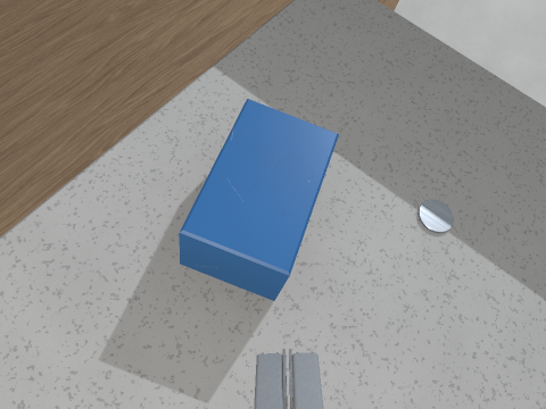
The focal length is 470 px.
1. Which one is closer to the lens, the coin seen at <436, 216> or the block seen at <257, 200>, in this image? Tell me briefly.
The block, I think.
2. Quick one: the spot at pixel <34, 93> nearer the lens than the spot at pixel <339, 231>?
no
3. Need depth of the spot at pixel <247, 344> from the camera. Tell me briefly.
Somewhere near 21.7 centimeters.
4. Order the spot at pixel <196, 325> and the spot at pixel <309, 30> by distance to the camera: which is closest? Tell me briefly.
The spot at pixel <196, 325> sits closer.
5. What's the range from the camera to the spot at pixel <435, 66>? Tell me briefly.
Maybe 32.6 centimeters.
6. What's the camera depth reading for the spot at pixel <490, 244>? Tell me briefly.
Maybe 26.5 centimeters.
